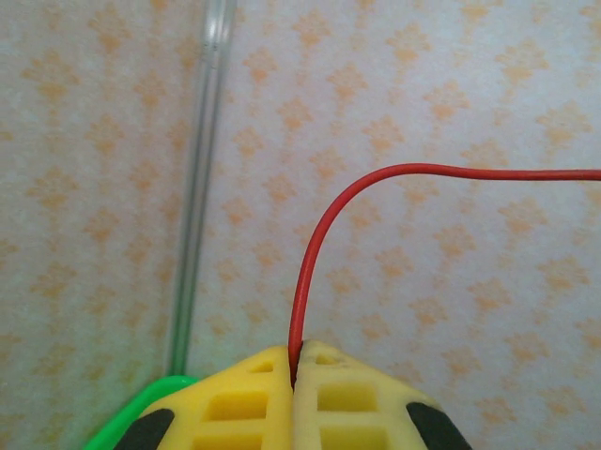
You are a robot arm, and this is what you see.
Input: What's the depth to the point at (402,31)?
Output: 50.2 cm
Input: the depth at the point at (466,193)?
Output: 52.0 cm
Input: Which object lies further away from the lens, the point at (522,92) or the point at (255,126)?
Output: the point at (255,126)
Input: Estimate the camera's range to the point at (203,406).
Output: 6.3 cm
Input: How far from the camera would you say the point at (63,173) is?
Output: 43.0 cm
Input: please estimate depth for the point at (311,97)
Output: 56.8 cm
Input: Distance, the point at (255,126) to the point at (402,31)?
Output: 25.9 cm
